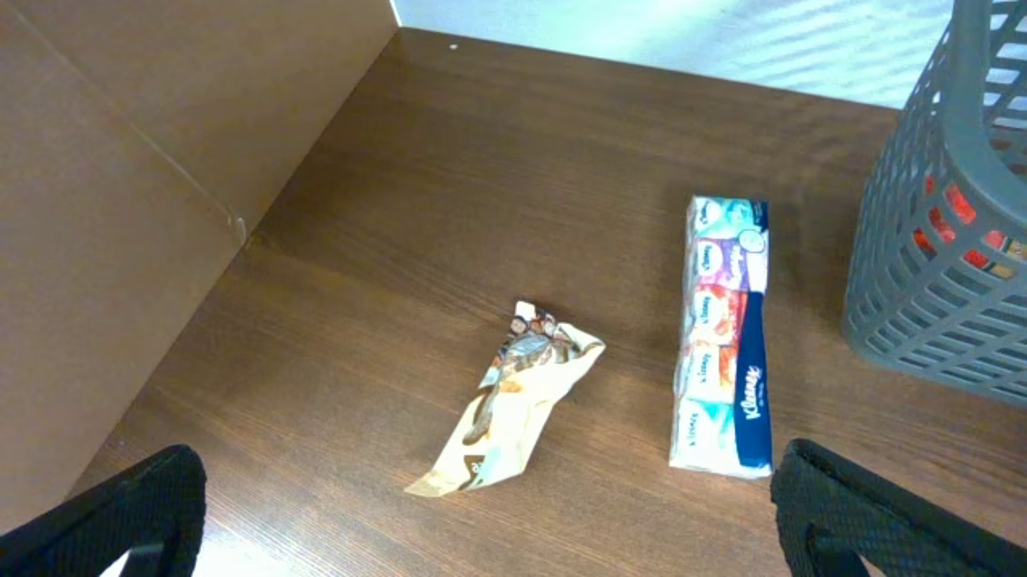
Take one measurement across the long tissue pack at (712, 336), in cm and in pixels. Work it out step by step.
Physical size ≈ 6.7 cm
Edges: (683, 335), (763, 339)
Size in pixels = √((763 − 683)² + (339 − 335)²) = 80 px
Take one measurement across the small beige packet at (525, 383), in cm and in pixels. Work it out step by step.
Physical size ≈ 17.5 cm
Edges: (462, 489), (561, 324)
Size in pixels = √((561 − 462)² + (489 − 324)²) = 192 px
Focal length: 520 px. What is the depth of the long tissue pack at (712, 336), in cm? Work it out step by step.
Depth = focal length × physical size / size in pixels = 520 × 6.7 / 80 = 43.5 cm
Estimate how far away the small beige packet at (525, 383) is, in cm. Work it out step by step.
Depth = focal length × physical size / size in pixels = 520 × 17.5 / 192 = 47.4 cm
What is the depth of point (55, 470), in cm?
52.8
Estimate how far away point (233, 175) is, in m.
0.624
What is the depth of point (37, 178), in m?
0.445
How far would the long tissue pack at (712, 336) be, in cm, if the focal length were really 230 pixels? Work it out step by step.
Depth = focal length × physical size / size in pixels = 230 × 6.7 / 80 = 19.3 cm
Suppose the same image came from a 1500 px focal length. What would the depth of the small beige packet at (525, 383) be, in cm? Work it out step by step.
Depth = focal length × physical size / size in pixels = 1500 × 17.5 / 192 = 136.7 cm
